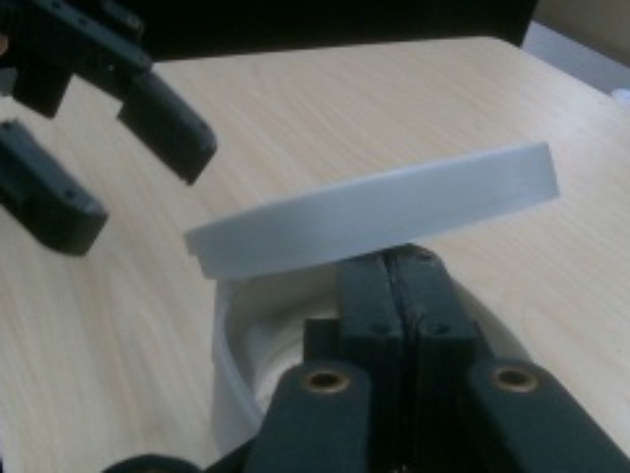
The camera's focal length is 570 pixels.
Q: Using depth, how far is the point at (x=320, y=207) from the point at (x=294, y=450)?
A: 5.1cm
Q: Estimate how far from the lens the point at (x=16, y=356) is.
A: 25.2cm
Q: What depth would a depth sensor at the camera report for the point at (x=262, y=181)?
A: 37.7cm
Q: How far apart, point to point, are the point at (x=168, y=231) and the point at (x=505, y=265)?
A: 19.7cm
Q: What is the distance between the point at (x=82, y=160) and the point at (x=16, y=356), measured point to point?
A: 16.2cm
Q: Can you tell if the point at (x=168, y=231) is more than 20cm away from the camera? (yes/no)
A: yes
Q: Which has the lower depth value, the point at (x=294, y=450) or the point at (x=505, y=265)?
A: the point at (x=294, y=450)
